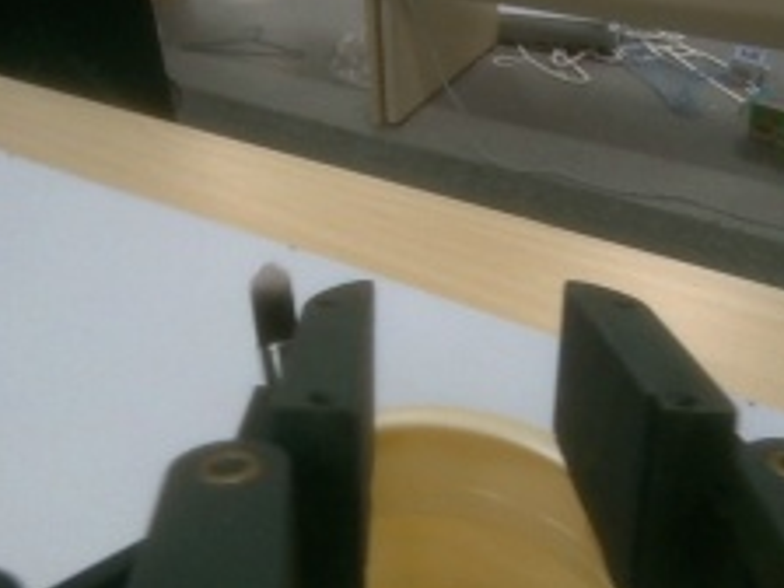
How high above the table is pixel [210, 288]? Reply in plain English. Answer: Its height is 0.0 inches.
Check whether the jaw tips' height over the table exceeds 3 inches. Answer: yes
